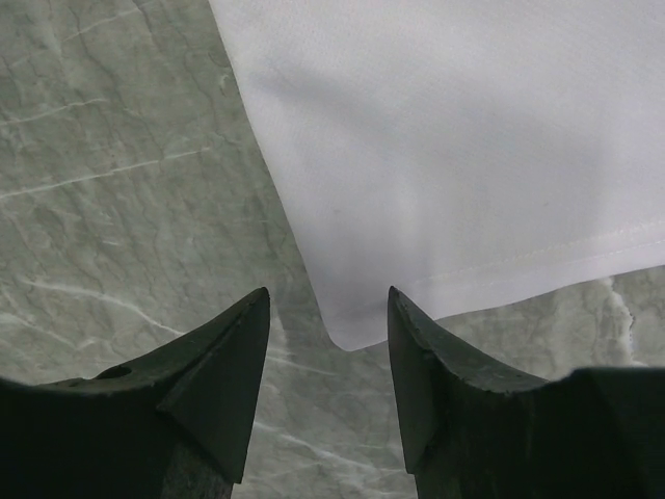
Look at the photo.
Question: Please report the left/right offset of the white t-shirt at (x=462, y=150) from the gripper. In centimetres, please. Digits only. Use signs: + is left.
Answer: -4.6

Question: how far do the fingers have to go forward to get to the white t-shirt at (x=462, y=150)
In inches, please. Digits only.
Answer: 1.2

